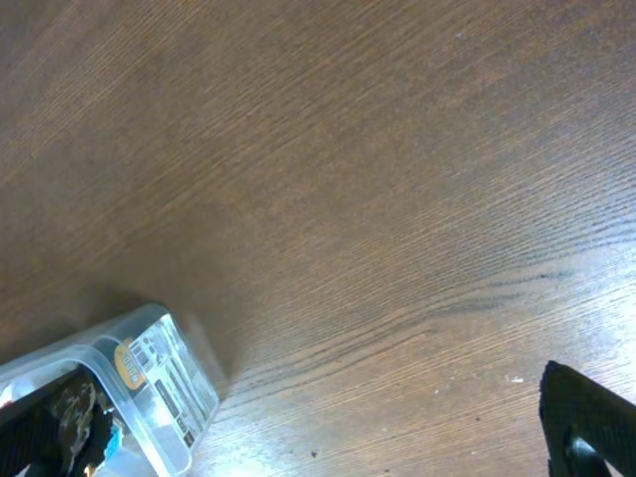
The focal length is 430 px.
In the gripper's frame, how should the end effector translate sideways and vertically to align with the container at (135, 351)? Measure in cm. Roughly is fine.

left by 11 and down by 12

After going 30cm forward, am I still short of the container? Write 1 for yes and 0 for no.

0

